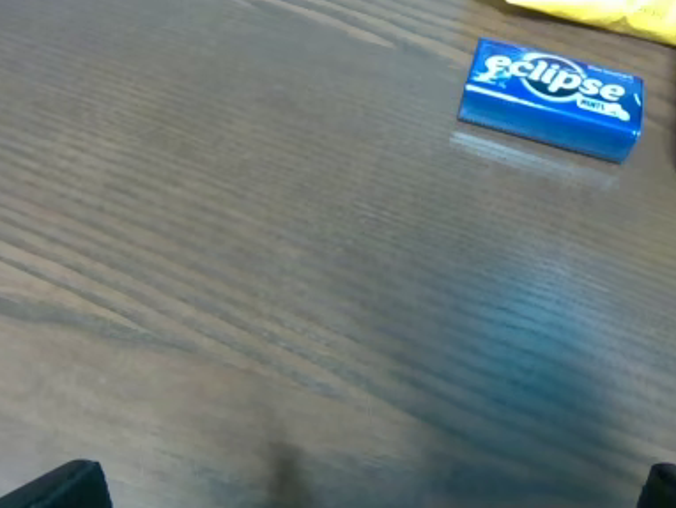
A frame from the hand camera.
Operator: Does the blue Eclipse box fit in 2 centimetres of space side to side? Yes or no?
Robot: no
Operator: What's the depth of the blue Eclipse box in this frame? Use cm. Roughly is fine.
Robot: 24
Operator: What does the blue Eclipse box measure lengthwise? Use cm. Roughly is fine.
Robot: 8
